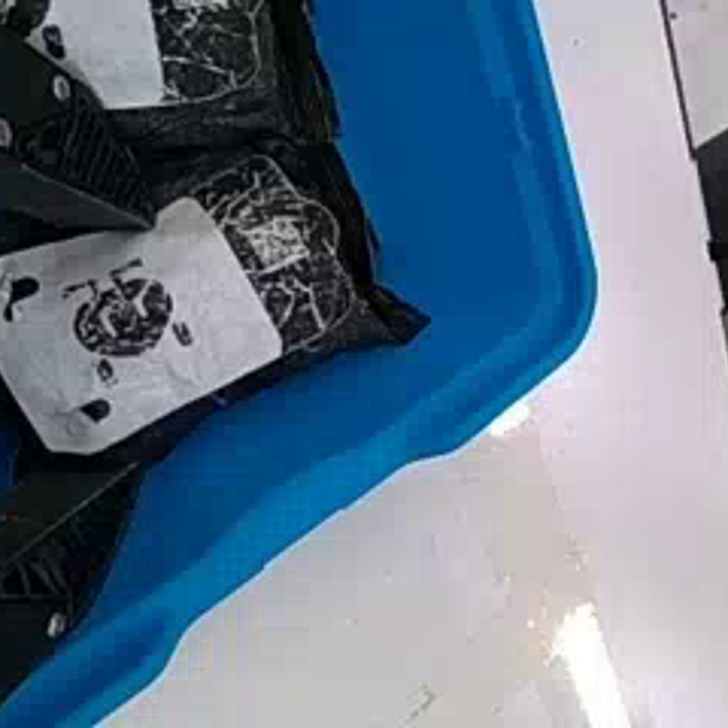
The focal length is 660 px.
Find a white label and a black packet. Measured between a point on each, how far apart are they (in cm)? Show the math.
White label: pixel (122, 320), depth ≈ 15.6 cm
Black packet: pixel (274, 186), depth ≈ 17.9 cm
Difference across the image ≈ 5.0 cm
Depth difference = 17.9 - 15.6 = 2.3 cm
Straight-line distance = √(difference across the image² + depth difference²) = √(5.0² + 2.3²) = 5.5 cm
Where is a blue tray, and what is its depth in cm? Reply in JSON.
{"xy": [438, 68], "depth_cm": 19.2}
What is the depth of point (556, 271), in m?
0.203
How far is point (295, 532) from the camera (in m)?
0.164
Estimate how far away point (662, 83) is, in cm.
33.0
